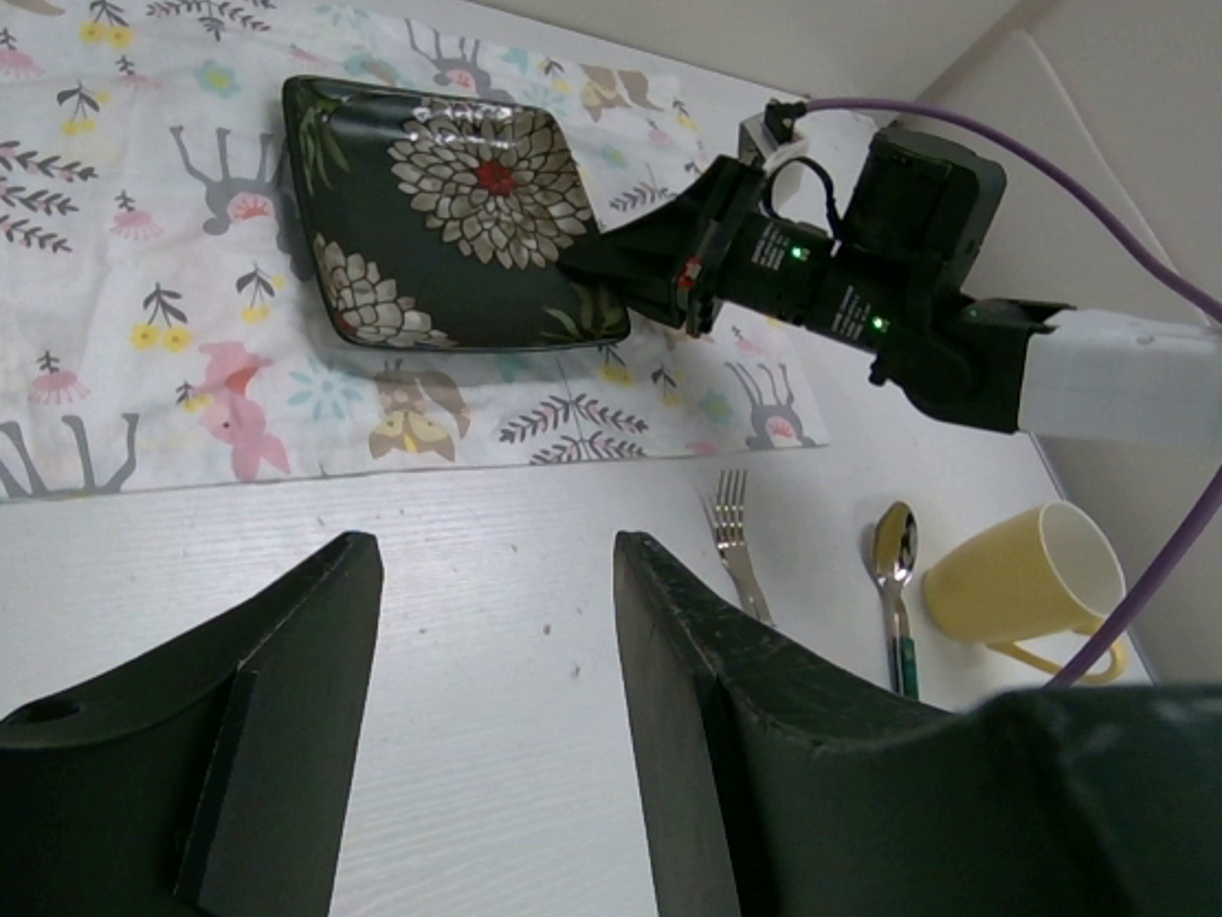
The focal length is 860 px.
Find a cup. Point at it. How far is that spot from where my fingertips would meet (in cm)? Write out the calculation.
Where the fingertips would meet: at (491, 546), depth ≈ 14.9 cm
Cup: at (1042, 572), depth ≈ 53.0 cm
Ahead = object depth − fingertip depth = 53.0 − 14.9 = 38.1 cm
Right of the fingertips ≈ 32.8 cm
Down from the fingertips ≈ 5.9 cm
Total distance = √(ahead² + right² + down²) = √(38.1² + 32.8² + 5.9²) = 50.6 cm
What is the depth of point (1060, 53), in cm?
81.8
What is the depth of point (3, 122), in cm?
42.5
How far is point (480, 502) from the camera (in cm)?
46.7
